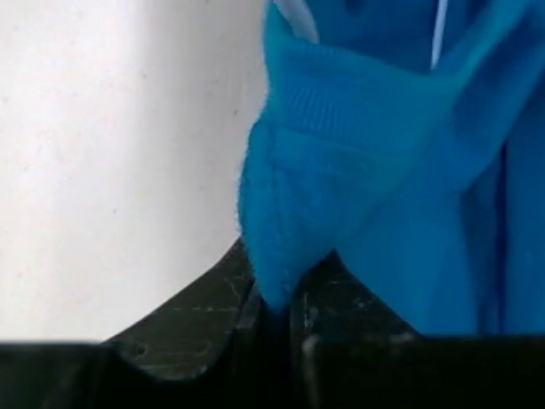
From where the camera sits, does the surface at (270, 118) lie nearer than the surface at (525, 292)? yep
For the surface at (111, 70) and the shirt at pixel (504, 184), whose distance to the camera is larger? the surface at (111, 70)
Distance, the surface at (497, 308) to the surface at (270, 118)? roughly 181mm
